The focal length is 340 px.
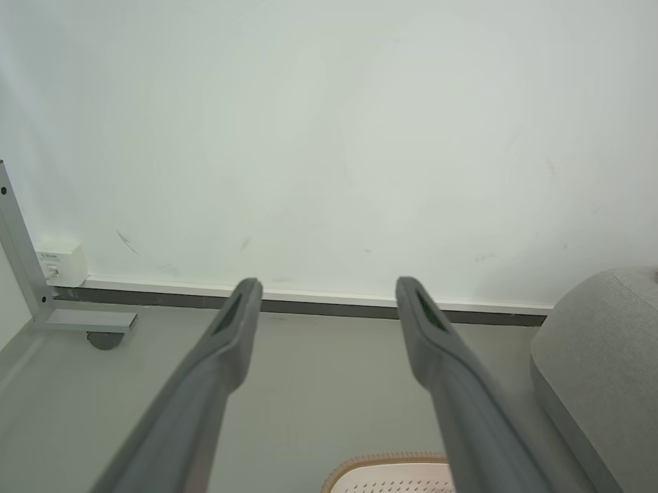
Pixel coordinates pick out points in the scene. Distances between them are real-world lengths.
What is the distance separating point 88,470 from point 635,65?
3.876 feet

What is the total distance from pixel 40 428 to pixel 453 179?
890 millimetres

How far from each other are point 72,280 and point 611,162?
1198 mm

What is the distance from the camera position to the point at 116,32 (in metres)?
0.55

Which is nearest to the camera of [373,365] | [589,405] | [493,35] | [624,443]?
[624,443]

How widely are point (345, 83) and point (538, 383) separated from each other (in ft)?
2.25

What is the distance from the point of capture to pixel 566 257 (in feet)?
2.73

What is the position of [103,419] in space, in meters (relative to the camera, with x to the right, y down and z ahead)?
(-0.393, 0.302, 0.548)

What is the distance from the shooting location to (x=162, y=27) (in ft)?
1.80

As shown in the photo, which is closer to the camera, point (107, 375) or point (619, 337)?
point (619, 337)

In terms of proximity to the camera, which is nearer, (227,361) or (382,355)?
(227,361)

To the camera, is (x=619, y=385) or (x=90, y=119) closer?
(x=619, y=385)

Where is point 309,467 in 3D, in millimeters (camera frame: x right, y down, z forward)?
(-32, 365, 530)

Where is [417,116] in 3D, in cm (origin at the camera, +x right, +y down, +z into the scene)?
(16.8, -24.8, 64.9)

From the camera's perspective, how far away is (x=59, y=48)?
1.797ft

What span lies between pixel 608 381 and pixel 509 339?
14.85 inches

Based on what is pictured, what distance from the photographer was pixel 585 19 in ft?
1.93

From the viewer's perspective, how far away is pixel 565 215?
774 millimetres

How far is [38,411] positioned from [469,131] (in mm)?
944

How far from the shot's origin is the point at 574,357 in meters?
0.57

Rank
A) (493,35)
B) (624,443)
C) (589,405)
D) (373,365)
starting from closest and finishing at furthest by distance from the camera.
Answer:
(624,443)
(589,405)
(493,35)
(373,365)

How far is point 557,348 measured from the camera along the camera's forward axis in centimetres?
60.5

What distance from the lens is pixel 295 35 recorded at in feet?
1.88
